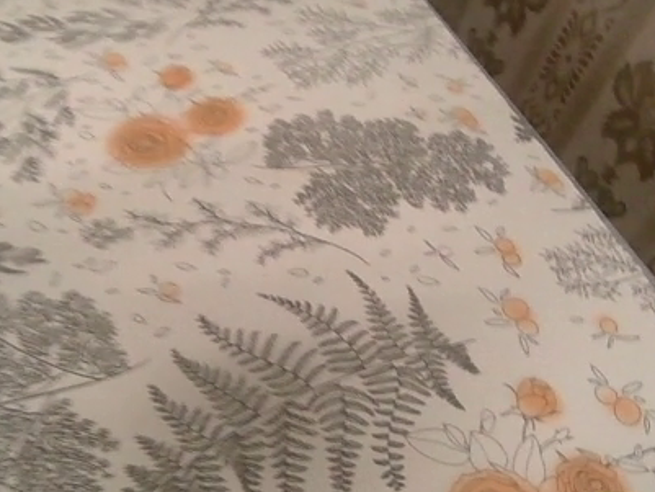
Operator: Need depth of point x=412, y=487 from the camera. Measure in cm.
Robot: 23.6 centimeters, roughly.
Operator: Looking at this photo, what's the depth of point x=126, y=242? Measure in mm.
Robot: The camera is 283 millimeters from point x=126, y=242.
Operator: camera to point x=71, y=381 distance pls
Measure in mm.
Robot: Looks like 237 millimeters.
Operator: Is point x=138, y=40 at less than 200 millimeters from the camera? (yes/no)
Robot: no
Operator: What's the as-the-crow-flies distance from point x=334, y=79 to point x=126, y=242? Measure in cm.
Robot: Roughly 16.7 centimeters.
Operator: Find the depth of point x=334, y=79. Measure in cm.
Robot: The camera is 38.2 centimeters from point x=334, y=79.
